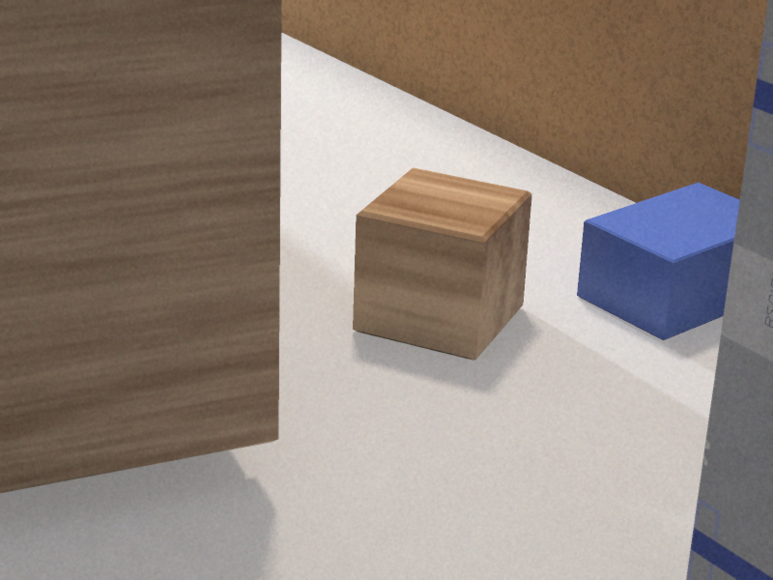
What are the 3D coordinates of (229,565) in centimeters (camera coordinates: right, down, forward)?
(-2.9, 5.0, 30.2)

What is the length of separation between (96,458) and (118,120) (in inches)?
2.59

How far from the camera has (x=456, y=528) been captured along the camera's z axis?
0.32 meters

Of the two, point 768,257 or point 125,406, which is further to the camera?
point 125,406

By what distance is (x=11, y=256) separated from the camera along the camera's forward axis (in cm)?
28.1

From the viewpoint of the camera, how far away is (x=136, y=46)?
0.899 feet

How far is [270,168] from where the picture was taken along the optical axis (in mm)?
294

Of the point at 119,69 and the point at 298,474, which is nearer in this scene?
the point at 119,69

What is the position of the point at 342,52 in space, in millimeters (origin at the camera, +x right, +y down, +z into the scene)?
(-15, -80, 558)

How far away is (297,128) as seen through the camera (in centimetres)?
50.2

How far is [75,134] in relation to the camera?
0.28 meters

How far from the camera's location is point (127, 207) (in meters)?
0.29

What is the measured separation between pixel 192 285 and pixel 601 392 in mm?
108

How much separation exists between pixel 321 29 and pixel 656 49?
159mm

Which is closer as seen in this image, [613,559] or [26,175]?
[26,175]

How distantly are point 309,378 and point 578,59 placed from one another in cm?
14.8

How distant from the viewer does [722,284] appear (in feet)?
1.29

